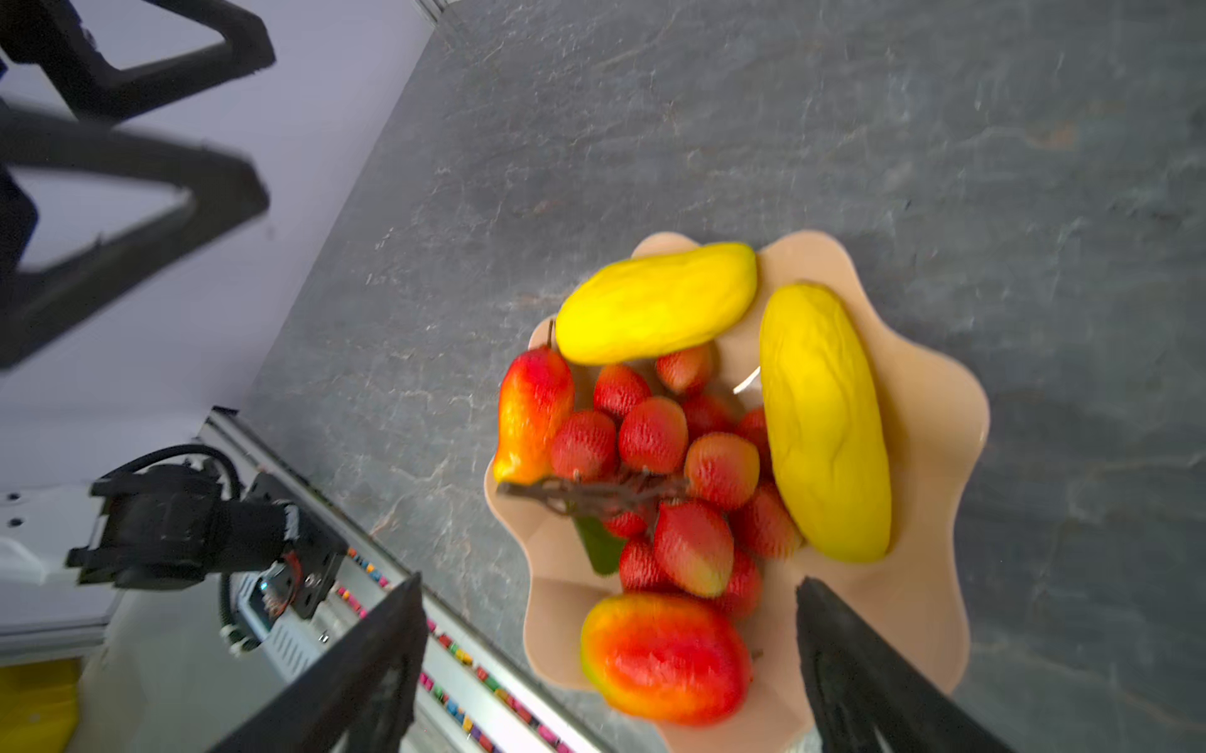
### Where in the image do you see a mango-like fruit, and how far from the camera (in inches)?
column 662, row 656, 6.9 in

